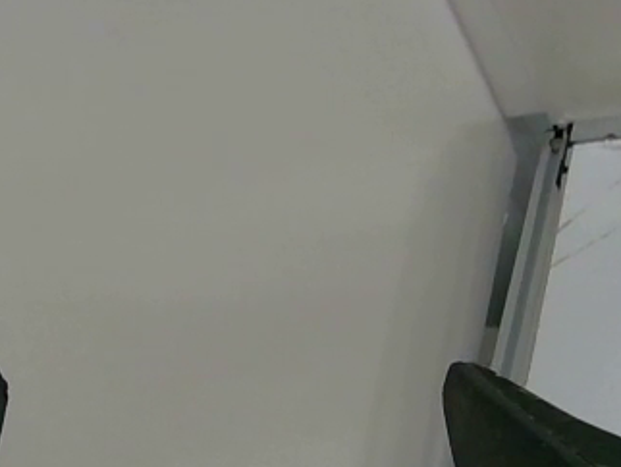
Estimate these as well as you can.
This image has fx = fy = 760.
the metal corner post z-depth (cm)	71.5
pixel 255,10 observed depth (cm)	43.6
